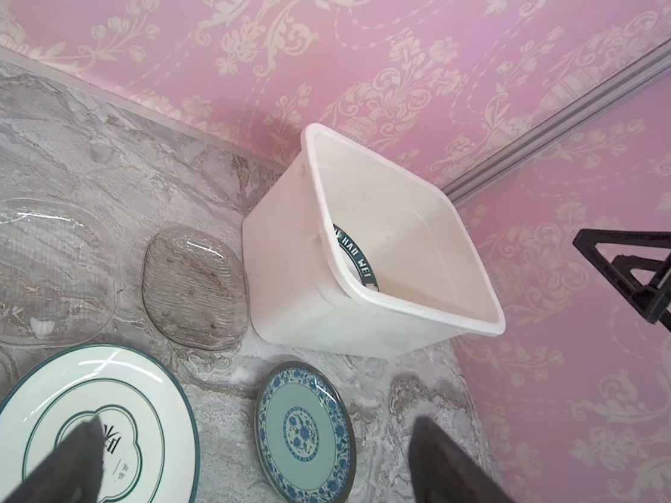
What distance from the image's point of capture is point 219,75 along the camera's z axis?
56.3cm

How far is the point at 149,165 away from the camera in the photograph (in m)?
0.507

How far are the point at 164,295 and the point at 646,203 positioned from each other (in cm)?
77.1

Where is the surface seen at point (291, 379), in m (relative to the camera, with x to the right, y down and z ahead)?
(-0.060, 0.149, 0.522)

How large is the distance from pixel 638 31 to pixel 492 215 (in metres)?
0.362

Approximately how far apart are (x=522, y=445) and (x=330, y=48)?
0.718 meters

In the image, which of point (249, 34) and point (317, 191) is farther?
point (249, 34)

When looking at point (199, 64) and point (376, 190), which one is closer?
point (199, 64)

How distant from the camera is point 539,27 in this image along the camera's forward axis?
0.656 meters

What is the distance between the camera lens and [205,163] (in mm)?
591

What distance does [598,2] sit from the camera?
25.55 inches

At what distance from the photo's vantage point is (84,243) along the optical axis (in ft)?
1.301

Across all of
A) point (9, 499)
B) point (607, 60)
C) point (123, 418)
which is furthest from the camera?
point (607, 60)

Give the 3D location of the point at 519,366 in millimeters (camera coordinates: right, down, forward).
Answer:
(324, 192, 845)

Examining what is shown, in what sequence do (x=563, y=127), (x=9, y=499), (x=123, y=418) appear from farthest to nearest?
(x=563, y=127), (x=123, y=418), (x=9, y=499)

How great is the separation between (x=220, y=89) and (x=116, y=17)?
0.571ft

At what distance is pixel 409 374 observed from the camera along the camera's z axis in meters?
0.718

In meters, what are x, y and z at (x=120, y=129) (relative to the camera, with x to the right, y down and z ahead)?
(-0.294, -0.156, 0.497)

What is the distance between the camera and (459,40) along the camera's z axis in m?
0.635

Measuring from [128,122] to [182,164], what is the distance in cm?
9.3

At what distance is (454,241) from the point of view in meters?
0.686

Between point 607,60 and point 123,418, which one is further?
point 607,60

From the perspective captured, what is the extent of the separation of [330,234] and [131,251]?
231mm
